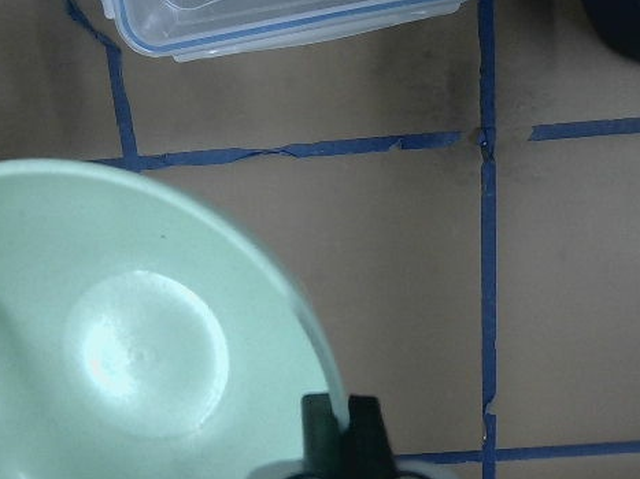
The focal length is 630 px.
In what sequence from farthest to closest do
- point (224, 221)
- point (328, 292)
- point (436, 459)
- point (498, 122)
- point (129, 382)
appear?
point (436, 459), point (328, 292), point (498, 122), point (129, 382), point (224, 221)

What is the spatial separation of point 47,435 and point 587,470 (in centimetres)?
42.3

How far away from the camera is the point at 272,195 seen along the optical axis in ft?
1.406

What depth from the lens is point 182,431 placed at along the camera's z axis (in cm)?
20.4

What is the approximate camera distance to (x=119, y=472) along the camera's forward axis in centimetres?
20.3

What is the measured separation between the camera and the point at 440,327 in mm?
457

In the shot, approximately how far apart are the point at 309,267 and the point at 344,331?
0.179 ft

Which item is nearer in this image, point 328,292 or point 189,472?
point 189,472

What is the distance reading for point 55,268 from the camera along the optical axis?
7.18 inches

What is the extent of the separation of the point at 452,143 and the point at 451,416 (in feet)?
0.665

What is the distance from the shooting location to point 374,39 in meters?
0.400

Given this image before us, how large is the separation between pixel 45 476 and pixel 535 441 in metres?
0.384

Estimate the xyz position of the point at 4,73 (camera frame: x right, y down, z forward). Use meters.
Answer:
(-0.208, -0.110, 0.405)

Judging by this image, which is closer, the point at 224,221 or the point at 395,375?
the point at 224,221

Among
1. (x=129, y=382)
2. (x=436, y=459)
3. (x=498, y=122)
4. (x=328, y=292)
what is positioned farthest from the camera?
(x=436, y=459)

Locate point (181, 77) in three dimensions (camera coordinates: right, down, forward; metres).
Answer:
(-0.090, -0.106, 0.406)

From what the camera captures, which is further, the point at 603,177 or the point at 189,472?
the point at 603,177

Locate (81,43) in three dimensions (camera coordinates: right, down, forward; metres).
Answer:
(-0.155, -0.128, 0.400)

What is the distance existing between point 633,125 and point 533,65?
7.8 cm

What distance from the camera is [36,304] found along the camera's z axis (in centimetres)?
18.9

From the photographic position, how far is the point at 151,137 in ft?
1.369

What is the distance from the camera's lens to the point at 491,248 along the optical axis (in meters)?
0.440

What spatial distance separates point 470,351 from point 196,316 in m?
0.311
